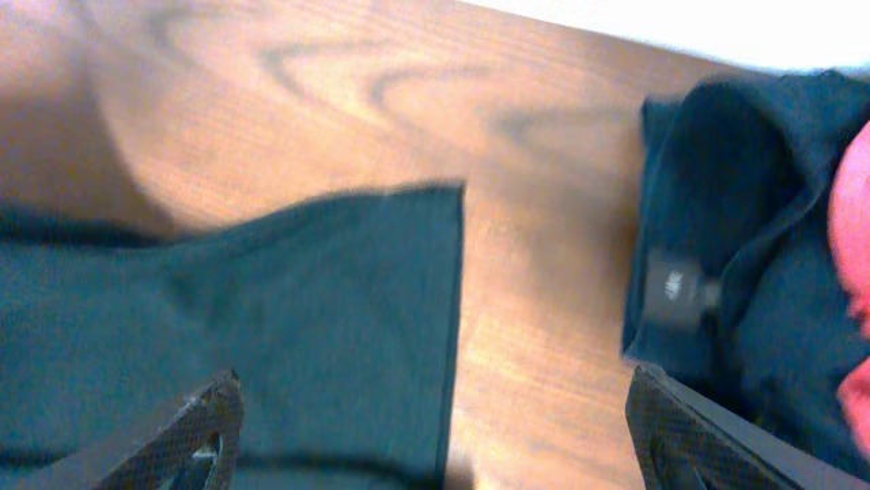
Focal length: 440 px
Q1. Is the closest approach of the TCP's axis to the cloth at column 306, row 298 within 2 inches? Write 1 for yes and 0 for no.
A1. 0

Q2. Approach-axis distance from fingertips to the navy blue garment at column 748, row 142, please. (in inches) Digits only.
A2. 6.8

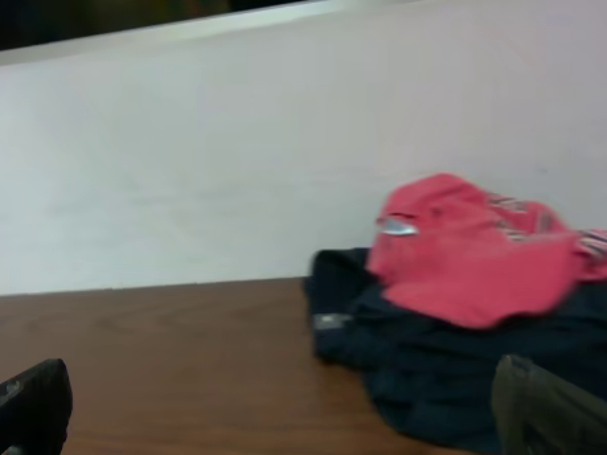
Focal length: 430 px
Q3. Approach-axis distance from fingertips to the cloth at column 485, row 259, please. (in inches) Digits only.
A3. 9.6

